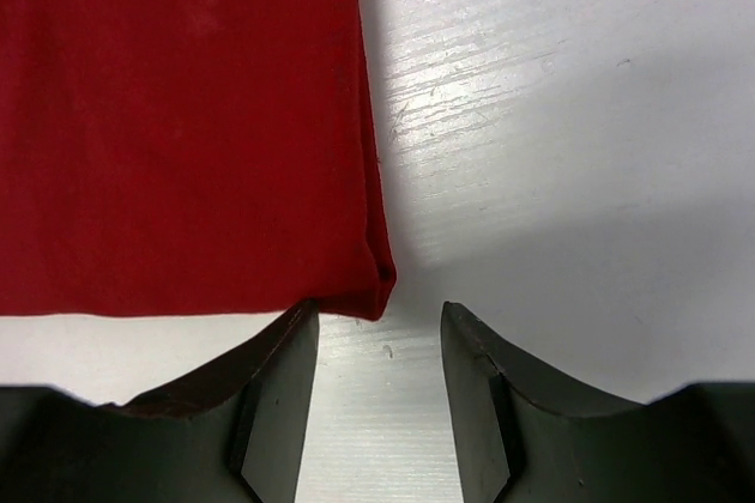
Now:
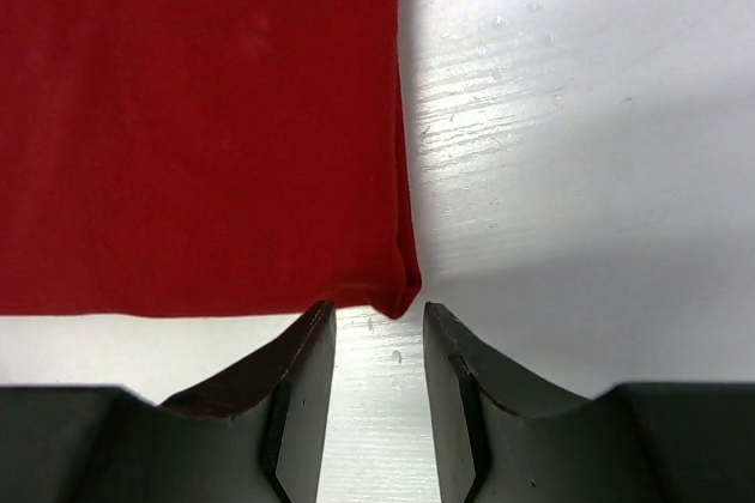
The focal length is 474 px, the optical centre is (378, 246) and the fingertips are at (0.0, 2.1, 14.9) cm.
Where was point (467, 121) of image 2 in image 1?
[449, 95]
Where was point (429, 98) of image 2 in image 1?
[406, 72]
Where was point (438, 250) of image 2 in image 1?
[424, 237]
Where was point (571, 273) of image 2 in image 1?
[569, 255]
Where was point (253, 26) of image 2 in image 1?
[200, 2]
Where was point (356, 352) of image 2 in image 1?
[344, 349]
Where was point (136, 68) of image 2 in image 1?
[80, 51]
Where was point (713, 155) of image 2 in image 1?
[724, 118]
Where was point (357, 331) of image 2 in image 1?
[344, 327]
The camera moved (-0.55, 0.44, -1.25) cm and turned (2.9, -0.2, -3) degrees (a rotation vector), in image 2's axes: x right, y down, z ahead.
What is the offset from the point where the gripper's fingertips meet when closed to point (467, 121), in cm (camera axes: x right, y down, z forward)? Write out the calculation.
In image 1: (449, 95)
Lens distortion: small
With the camera's turn undone = (449, 95) rotated by (-2.9, 0.2, 3) degrees = (457, 125)
Disparity in x = 457 − 467 = -10 px
Pixels from centre = 457 − 378 = 79 px
Depth = (focal length × move right − pixels from centre × move ahead) ÷ disparity = (474 × (-0.55) − 79 × (-1.25)) ÷ (-10) = (-260.7 − (-98.75)) ÷ (-10) = -161.95 ÷ (-10) = 16.2 cm
Right of the camera = (x − centre x) × depth ÷ focal length = (467 − 378) × 16.2 ÷ 474 = 3.0 cm
Down from the camera = (y − centre y) × depth ÷ focal length = (121 − 246) × 16.2 ÷ 474 = -4.3 cm
Offset = (right, down, depth) − fingertips = (3.0, -4.3, 16.2) − (0.0, 2.1, 14.9) = (3.0, -6.4, 1.3) cm
Is that point where the fingertips would close? no
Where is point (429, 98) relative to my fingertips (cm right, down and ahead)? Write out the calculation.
In image 1: (406, 72)
Lens distortion: small
With the camera's turn undone = (406, 72) rotated by (-2.9, 0.2, 3) degrees = (415, 100)
Disparity in x = 415 − 429 = -14 px
Pixels from centre = 415 − 378 = 37 px
Depth = (focal length × move right − pixels from centre × move ahead) ÷ disparity = (474 × (-0.55) − 37 × (-1.25)) ÷ (-14) = (-260.7 − (-46.25)) ÷ (-14) = -214.45 ÷ (-14) = 15.3 cm
Right of the camera = (x − centre x) × depth ÷ focal length = (429 − 378) × 15.3 ÷ 474 = 1.6 cm
Down from the camera = (y − centre y) × depth ÷ focal length = (98 − 246) × 15.3 ÷ 474 = -4.8 cm
Offset = (right, down, depth) − fingertips = (1.6, -4.8, 15.3) − (0.0, 2.1, 14.9) = (1.6, -6.9, 0.4) cm
Is that point where the fingertips would close? no
